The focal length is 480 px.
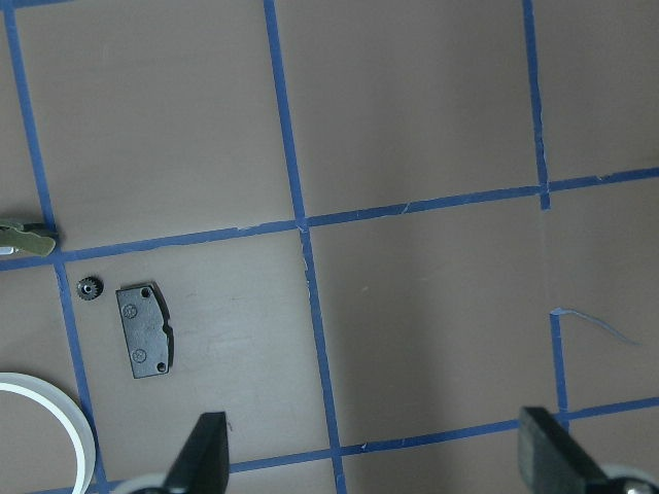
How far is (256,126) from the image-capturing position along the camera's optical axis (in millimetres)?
460

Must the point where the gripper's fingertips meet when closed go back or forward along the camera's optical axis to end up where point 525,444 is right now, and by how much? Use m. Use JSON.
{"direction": "back", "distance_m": 0.020}

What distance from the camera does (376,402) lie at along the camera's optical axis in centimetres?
49.1

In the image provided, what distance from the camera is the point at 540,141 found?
0.472 m

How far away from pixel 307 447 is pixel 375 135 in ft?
1.063

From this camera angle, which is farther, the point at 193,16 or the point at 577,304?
the point at 577,304

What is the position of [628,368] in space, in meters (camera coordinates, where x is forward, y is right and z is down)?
(0.498, 0.310, 0.126)

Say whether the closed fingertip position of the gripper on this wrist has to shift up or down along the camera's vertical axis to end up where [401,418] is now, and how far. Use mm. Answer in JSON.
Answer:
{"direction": "down", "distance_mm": 118}

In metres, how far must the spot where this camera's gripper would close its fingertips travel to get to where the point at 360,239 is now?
0.322

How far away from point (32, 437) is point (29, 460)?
0.97 inches

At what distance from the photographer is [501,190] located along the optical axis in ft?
1.558

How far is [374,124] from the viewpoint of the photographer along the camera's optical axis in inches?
18.27

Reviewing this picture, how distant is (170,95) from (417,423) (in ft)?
1.344

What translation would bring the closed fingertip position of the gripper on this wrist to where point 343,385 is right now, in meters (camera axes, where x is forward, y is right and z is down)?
(0.328, -0.001, 0.082)

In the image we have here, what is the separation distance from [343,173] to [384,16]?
153mm

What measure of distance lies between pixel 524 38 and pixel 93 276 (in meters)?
0.480

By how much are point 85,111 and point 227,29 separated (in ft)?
0.509

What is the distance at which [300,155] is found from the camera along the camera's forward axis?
46.4 centimetres

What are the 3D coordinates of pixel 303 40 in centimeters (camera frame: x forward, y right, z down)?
(45.4, -2.8, -19.8)

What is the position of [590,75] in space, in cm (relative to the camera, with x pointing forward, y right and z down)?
(46.7, 25.3, -17.0)

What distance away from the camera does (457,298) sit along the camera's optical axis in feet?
1.587

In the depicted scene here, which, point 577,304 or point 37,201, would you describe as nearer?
point 37,201

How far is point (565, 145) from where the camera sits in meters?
0.473

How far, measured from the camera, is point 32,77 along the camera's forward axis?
1.470ft

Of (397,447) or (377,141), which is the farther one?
(397,447)
